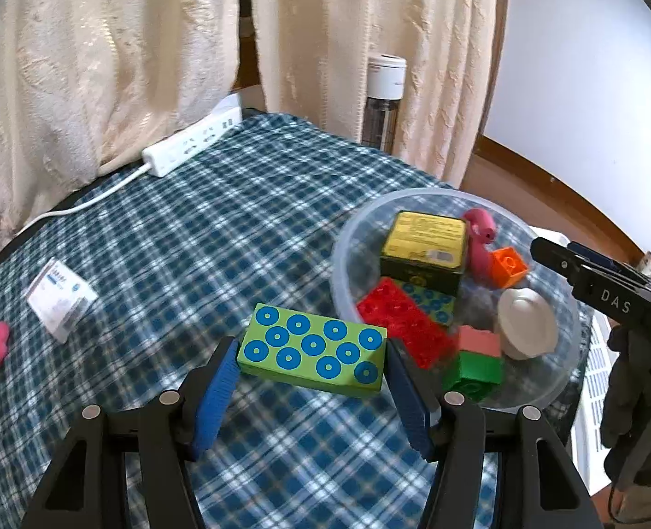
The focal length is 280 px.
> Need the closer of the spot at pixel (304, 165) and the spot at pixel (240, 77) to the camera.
spot at pixel (304, 165)
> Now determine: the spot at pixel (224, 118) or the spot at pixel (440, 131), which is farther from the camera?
spot at pixel (440, 131)
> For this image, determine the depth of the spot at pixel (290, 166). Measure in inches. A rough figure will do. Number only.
14
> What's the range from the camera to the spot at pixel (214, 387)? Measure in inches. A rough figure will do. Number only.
3
